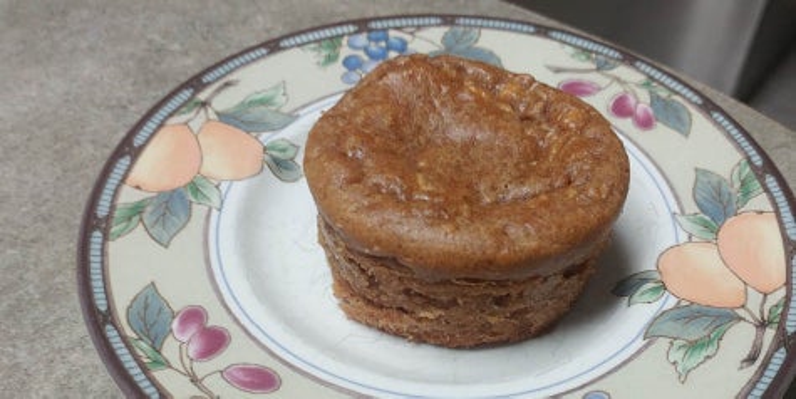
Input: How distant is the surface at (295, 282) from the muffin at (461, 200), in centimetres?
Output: Somewhere around 6.5 cm.
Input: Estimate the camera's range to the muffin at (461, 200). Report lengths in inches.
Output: 14.6 in.
